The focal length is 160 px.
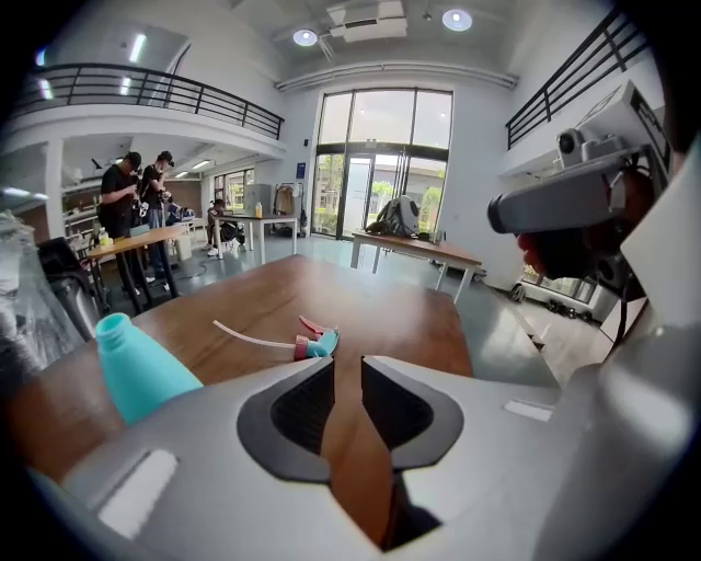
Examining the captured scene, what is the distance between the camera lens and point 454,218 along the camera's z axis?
3146mm

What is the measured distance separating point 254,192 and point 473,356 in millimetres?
5865

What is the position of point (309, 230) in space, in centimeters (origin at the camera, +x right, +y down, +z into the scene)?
(-117.4, -129.6, 461.5)

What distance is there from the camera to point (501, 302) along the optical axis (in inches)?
91.83

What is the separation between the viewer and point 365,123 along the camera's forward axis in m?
3.279

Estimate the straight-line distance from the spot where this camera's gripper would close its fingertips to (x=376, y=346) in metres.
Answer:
0.169

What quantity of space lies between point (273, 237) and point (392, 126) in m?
4.145

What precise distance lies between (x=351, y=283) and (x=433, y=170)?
4.147 metres

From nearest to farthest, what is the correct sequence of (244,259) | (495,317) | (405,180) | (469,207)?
(495,317), (244,259), (469,207), (405,180)

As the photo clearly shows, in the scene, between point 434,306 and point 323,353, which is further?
point 434,306

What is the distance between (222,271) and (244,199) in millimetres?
3637

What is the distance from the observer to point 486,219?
287.1 centimetres

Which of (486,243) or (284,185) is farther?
(284,185)

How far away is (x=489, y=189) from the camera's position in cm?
266.0

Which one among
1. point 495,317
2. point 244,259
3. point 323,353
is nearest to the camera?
point 323,353

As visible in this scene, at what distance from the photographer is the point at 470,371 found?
216 mm

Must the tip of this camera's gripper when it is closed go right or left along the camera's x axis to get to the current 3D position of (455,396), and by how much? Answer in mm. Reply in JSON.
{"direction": "right", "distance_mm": 35}

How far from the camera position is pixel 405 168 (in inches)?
133.50

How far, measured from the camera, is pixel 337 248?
12.368ft

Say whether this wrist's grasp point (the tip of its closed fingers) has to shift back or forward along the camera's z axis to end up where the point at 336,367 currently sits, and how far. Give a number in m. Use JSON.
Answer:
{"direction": "forward", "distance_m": 0.105}

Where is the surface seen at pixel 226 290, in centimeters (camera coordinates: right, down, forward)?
(-30.1, 3.8, 34.6)

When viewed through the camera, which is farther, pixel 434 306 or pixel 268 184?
pixel 268 184

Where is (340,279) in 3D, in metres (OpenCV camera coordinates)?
(-0.030, 0.013, 0.489)

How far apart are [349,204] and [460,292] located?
12.357 ft

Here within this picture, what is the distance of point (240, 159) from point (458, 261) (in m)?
6.558

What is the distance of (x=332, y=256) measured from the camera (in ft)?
10.214

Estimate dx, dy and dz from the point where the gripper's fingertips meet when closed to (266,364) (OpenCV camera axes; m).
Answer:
(-0.123, 0.070, 0.089)
